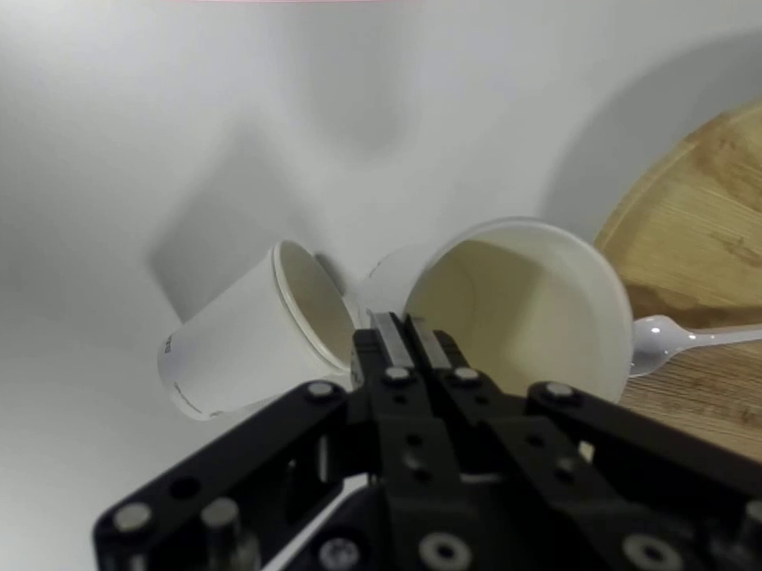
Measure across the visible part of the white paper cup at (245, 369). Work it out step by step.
Actual span ≈ 9.9 cm
Edge pixels: (191, 416), (337, 291)
Span in pixels = √((337 - 191)² + (416 - 291)²) = 192 px
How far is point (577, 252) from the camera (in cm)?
19.6
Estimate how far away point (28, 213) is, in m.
0.344
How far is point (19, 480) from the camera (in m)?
0.388
